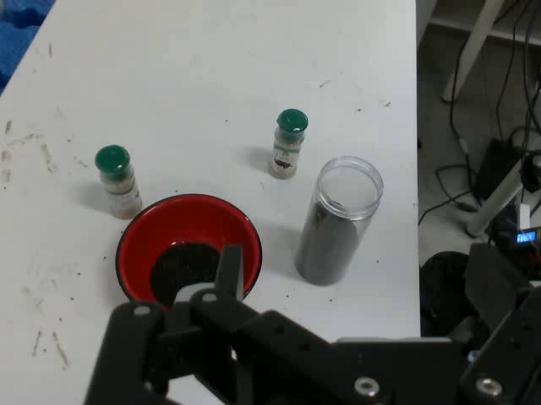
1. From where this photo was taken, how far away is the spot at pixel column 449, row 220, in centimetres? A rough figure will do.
130
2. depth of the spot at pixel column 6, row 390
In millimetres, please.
518
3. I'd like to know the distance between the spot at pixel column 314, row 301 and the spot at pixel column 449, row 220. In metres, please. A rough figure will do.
0.81
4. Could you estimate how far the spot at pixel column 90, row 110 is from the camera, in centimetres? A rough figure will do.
73
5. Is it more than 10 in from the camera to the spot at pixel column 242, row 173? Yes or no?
Yes.
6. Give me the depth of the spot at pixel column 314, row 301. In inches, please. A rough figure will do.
24
